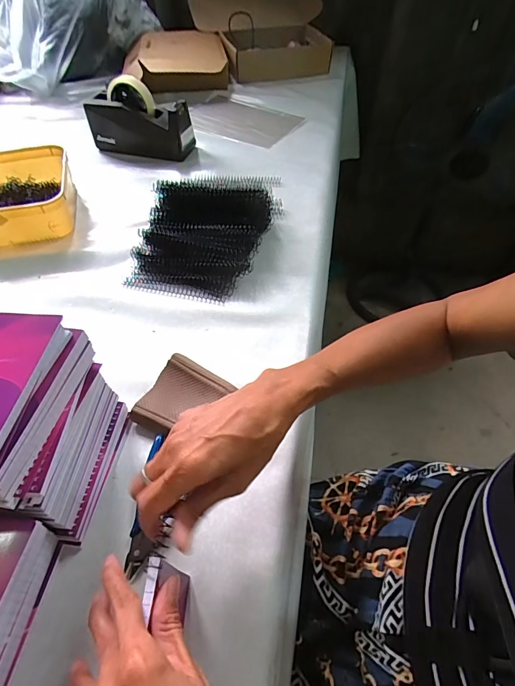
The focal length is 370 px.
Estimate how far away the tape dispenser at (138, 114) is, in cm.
75.5
